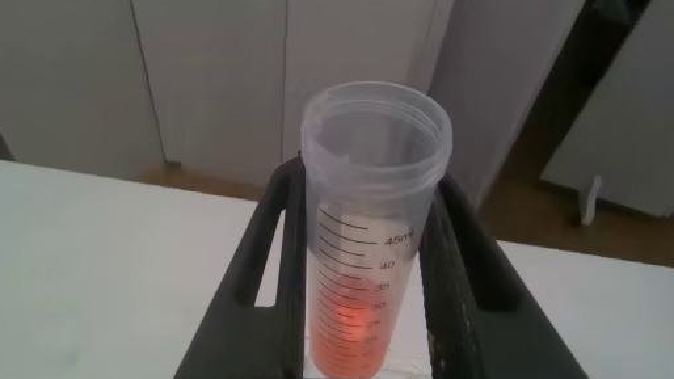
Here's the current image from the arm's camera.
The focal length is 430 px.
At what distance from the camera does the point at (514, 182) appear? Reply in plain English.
The point at (514, 182) has a depth from the camera of 150.3 centimetres.
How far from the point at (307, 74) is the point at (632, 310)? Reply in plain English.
The real-world distance between the point at (632, 310) and the point at (307, 74) is approximately 81.8 centimetres.
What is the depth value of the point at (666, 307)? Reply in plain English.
From where the picture was taken, the point at (666, 307) is about 36.7 centimetres away.
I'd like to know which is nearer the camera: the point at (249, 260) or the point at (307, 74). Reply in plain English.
Of the point at (249, 260) and the point at (307, 74), the camera is closer to the point at (249, 260).
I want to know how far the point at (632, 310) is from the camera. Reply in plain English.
The point at (632, 310) sits 36.1 centimetres from the camera.
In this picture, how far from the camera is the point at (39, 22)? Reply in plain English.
The camera is separated from the point at (39, 22) by 96.4 centimetres.
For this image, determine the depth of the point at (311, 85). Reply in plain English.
The point at (311, 85) has a depth from the camera of 101.7 centimetres.
